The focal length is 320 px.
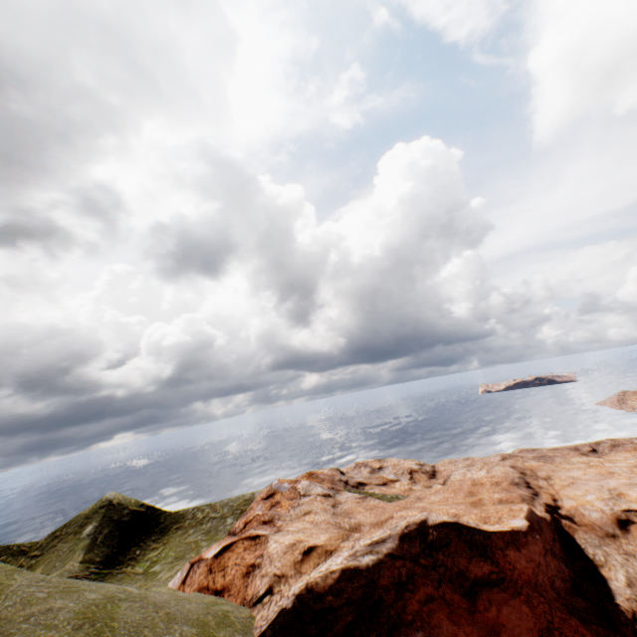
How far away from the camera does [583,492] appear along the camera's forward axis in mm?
31234

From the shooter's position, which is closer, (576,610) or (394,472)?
(576,610)

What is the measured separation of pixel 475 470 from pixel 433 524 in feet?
89.6

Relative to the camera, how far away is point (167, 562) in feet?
78.7

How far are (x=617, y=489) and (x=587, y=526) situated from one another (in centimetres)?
789

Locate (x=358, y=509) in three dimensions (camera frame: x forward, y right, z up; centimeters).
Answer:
(2431, 308, -1455)

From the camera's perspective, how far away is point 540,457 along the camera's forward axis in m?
42.2

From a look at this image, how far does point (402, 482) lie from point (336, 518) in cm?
1863

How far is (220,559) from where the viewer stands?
1716 cm

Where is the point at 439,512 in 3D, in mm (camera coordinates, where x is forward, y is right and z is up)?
(22203, 8430, -13495)

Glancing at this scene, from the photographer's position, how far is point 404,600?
14281mm

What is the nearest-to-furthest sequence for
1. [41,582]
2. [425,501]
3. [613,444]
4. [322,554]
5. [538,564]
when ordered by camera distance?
1. [41,582]
2. [322,554]
3. [538,564]
4. [425,501]
5. [613,444]

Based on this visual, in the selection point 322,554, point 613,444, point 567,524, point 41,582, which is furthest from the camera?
point 613,444

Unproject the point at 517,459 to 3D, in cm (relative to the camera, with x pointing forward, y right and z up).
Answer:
(4062, 2533, -1796)

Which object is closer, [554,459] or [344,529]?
[344,529]

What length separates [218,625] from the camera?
39.7 feet

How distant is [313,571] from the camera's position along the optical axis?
14648 mm

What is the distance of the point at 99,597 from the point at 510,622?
18.0m

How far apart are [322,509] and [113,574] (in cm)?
1535

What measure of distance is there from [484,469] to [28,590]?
42.0 metres

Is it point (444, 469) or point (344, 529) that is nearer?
point (344, 529)

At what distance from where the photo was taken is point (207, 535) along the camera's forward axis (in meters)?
26.0

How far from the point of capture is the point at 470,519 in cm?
2086
